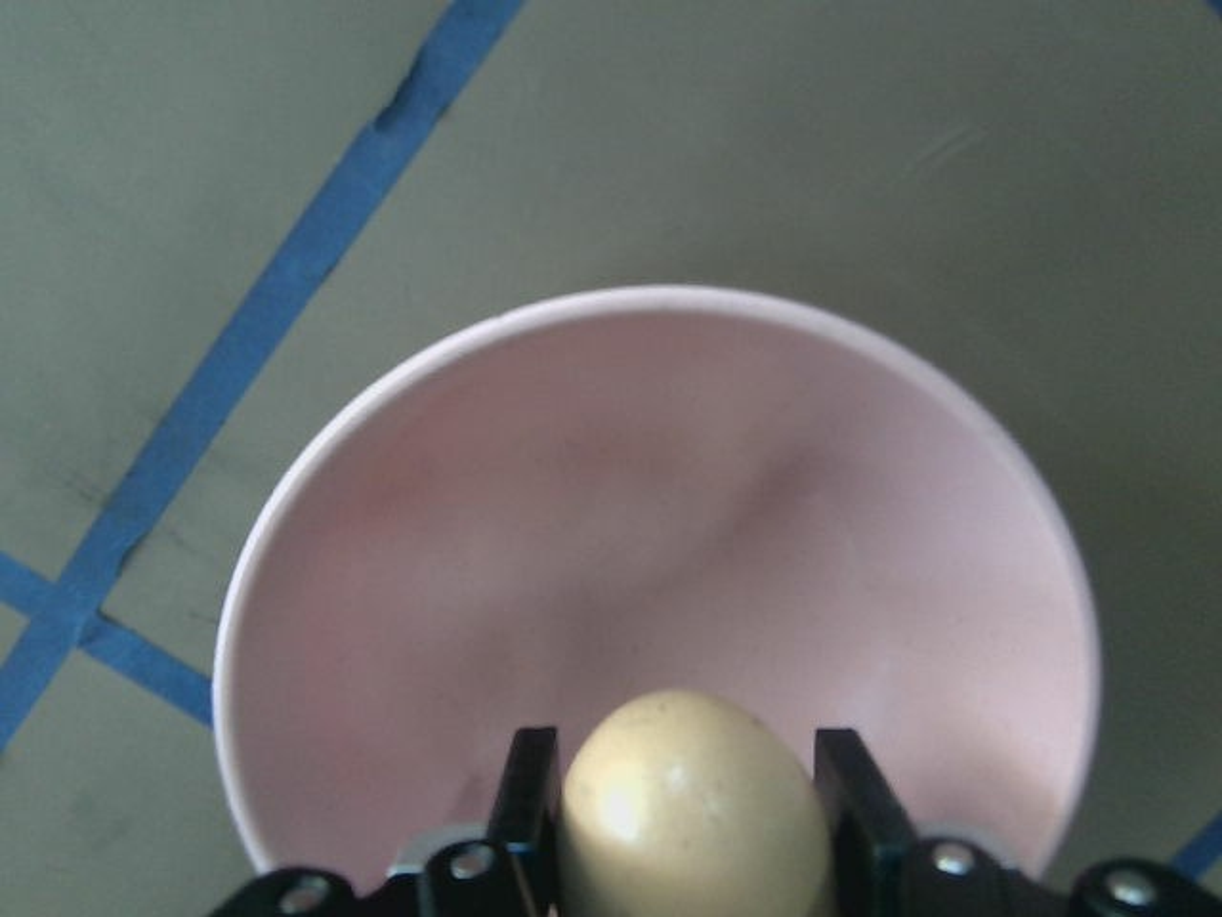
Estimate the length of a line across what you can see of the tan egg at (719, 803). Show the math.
True span ≈ 4.0 cm
Opposite edges: (562, 803), (820, 803)
Span in pixels = 820 - 562 = 258 px
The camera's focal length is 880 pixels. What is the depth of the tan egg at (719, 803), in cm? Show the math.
Distance from the camera = focal length · true span / span in pixels = 880 · 4.0 / 258 = 13.6 cm
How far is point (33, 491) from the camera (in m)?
0.179
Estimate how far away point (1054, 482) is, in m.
0.183
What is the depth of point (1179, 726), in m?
0.198
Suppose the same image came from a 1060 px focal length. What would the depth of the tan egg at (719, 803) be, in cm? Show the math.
Distance from the camera = focal length · true span / span in pixels = 1060 · 4.0 / 258 = 16.4 cm
